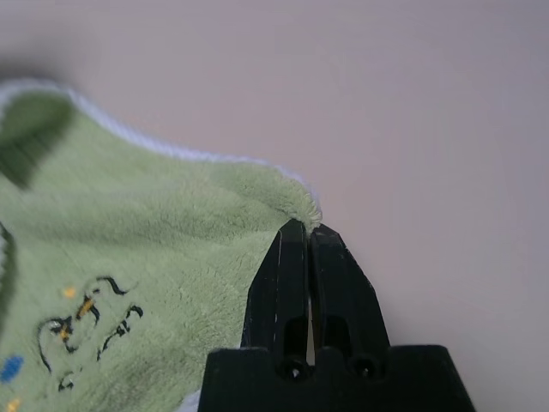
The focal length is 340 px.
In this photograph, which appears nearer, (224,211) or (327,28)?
(224,211)

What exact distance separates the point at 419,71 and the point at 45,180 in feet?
1.04

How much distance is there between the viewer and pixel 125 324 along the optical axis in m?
0.15

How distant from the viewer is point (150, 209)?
17.1cm

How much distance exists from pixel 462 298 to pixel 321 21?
307mm

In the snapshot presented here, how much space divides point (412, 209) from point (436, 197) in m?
0.02

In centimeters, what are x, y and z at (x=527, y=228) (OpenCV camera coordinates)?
(16.8, 1.4, 22.0)

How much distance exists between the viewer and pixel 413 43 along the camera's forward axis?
1.139 feet

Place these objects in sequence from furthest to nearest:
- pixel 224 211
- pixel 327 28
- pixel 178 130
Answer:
1. pixel 327 28
2. pixel 178 130
3. pixel 224 211

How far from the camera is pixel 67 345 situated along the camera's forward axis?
0.15 metres

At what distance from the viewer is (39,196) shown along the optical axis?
0.594 feet

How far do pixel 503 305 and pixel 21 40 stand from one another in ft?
1.40

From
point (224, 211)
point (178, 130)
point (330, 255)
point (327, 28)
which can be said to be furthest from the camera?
point (327, 28)

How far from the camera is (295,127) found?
260 mm

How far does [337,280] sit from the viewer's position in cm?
9.3

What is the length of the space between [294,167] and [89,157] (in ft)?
0.43

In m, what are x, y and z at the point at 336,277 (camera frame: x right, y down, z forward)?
(0.018, 0.020, 0.094)

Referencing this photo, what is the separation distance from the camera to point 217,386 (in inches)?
2.38

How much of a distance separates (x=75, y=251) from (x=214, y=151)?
0.354ft

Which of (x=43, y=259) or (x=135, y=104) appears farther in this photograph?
(x=135, y=104)

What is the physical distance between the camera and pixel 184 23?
33.9cm

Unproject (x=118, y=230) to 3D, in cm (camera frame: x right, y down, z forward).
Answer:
(-7.8, 1.2, 17.2)

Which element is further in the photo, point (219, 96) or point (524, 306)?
point (219, 96)
